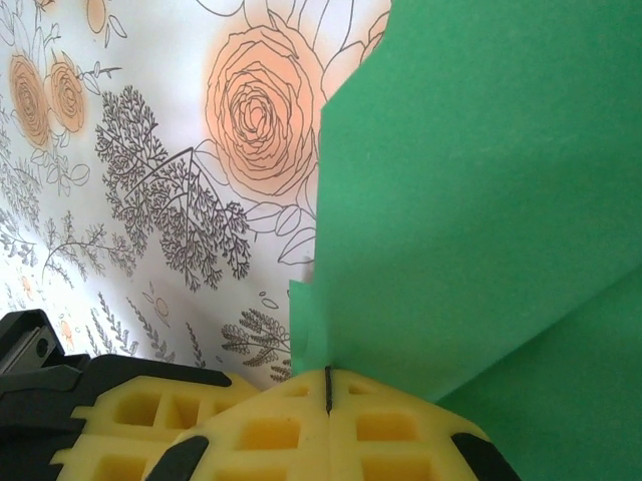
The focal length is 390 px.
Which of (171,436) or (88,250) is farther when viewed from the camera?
(88,250)

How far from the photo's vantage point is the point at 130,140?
132 mm

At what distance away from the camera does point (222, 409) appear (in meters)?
0.108

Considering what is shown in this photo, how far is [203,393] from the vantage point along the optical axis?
109mm

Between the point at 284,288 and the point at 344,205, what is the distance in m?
0.039

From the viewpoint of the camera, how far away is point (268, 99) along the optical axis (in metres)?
0.090

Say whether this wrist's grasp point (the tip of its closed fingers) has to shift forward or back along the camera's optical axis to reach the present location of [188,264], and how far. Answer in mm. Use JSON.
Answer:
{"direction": "forward", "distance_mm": 37}

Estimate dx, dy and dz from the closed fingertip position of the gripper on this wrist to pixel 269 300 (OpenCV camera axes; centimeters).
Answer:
(-1.6, -1.9, 1.6)

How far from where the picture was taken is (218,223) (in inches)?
4.50

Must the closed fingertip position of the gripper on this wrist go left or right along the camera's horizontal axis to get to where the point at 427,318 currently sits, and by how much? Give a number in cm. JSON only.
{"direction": "right", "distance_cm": 1.7}

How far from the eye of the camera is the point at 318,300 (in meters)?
0.088

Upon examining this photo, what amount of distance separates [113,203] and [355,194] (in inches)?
4.68

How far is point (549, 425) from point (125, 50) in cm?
14.4

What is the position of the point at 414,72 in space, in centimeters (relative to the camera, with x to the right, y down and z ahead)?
(1.4, -2.5, 5.9)

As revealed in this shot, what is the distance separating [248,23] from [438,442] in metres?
0.092

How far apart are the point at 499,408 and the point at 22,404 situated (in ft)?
0.344

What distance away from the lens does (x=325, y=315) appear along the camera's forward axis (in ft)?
0.285

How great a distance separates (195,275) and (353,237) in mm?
74

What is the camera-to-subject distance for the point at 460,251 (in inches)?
2.38

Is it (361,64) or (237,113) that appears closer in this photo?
(361,64)

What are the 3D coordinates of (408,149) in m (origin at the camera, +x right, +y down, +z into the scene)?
(0.013, -0.014, 0.061)

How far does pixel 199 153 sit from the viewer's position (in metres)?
0.111

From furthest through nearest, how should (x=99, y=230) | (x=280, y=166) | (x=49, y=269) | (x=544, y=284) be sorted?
(x=49, y=269), (x=99, y=230), (x=280, y=166), (x=544, y=284)

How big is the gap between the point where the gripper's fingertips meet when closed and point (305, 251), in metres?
0.034

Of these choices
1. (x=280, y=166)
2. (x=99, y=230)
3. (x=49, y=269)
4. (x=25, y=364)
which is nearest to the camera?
(x=280, y=166)

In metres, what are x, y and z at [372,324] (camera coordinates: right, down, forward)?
(0.010, 0.017, 0.077)

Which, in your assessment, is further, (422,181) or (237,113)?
(237,113)
